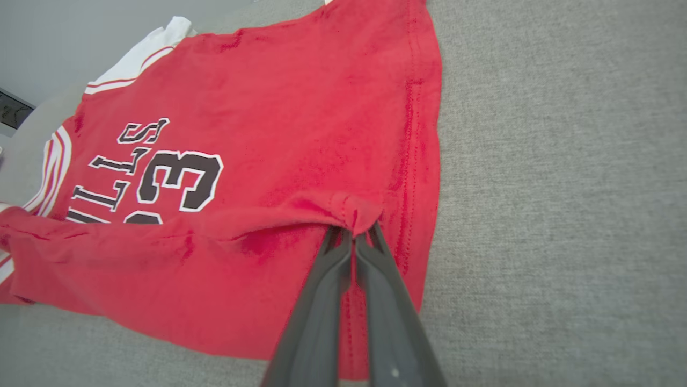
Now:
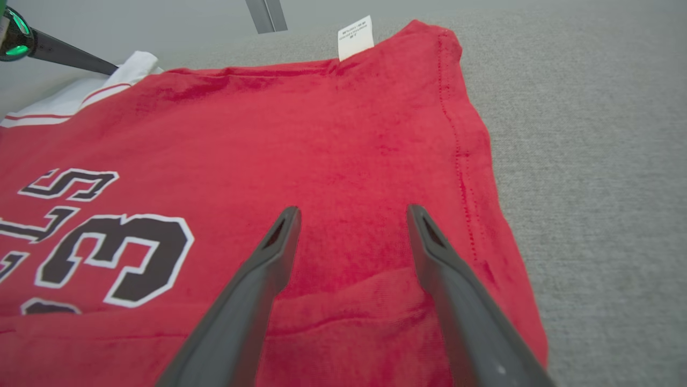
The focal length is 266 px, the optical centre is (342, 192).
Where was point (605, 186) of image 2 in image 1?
[542, 208]
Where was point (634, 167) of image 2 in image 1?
[584, 182]
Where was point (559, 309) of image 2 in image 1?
[462, 341]
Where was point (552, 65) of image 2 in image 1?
[526, 36]
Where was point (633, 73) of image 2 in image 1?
[627, 36]
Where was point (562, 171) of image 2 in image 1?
[500, 192]
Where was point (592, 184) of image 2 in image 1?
[529, 206]
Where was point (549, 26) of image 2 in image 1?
out of view
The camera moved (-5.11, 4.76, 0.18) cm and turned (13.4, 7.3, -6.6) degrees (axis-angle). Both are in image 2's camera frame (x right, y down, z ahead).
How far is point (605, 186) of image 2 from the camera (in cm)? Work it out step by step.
In image 1: (542, 208)
Lens distortion: too large to triangulate
Depth by eye ≈ 11.9 cm
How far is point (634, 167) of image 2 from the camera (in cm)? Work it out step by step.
In image 1: (584, 182)
Lens distortion: too large to triangulate
Depth by eye ≈ 12.3 cm
